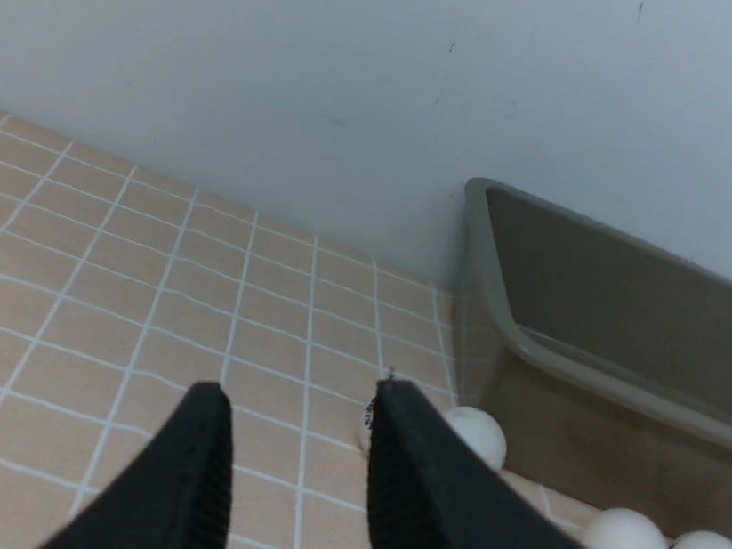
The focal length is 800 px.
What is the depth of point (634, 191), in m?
0.581
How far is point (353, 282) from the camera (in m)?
0.569
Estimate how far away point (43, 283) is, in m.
0.434
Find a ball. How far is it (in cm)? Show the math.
Location: (473, 423)
Endpoints: (456, 407), (504, 456)
Size in the image = √((504 - 456)² + (456 - 407)²) = 69 px
Physical size ≈ 3.4 cm
Depth = focal length × physical size / size in the image = 800 × 3.4 / 69 = 39.4 cm
